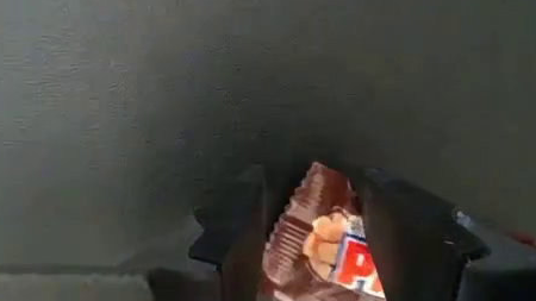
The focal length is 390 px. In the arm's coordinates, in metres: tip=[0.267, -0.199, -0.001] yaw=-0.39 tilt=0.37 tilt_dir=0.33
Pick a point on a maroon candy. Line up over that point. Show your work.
Maroon candy: at (324, 250)
Going straight down, the gripper lands at: (309, 186)
Error right in the image ≈ 0.000 m
Error up in the image ≈ -0.014 m
Image right, in the arm's axes = (cos(yaw), sin(yaw)) = (cos(-0.39), sin(-0.39)) = (0.925, -0.380)
Image up, in the arm's axes = (-sin(yaw), cos(yaw)) = (0.380, 0.925)
Move = error right × image right + error up × image up = 0.000 × (0.925, -0.380) + (-0.014) × (0.380, 0.925) = (-0.005, -0.013) m
Target = tip + move = (0.267, -0.199) + (-0.005, -0.013) = (0.262, -0.212) m
Distance to move = √((-0.005)² + (-0.013)²) = 0.014 m
Lined up already (within 0.02 m)? 0.014 < 0.02, so yes
